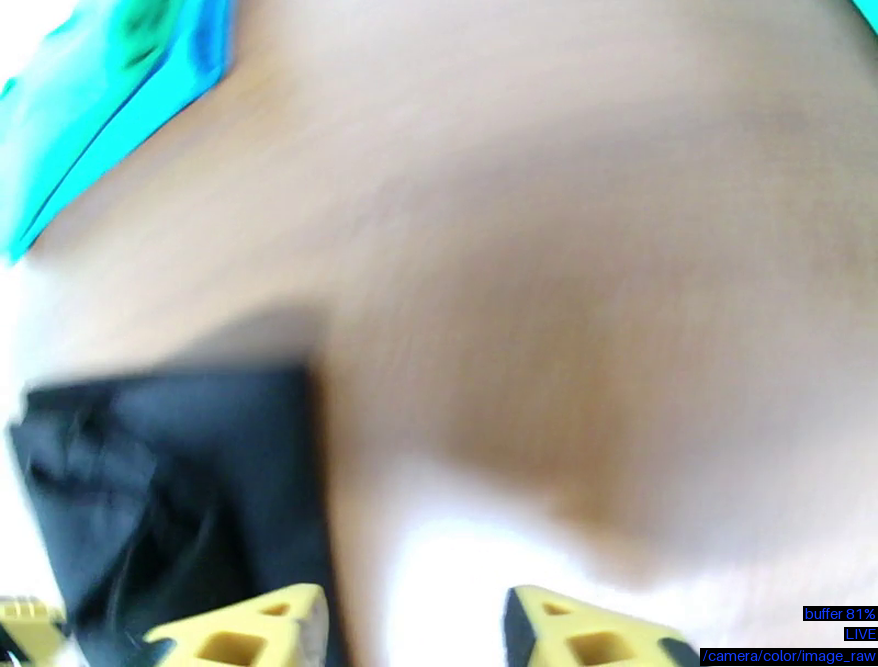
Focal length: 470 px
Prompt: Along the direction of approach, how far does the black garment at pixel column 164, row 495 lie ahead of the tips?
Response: 54 mm.

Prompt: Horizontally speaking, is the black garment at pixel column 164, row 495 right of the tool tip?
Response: No.

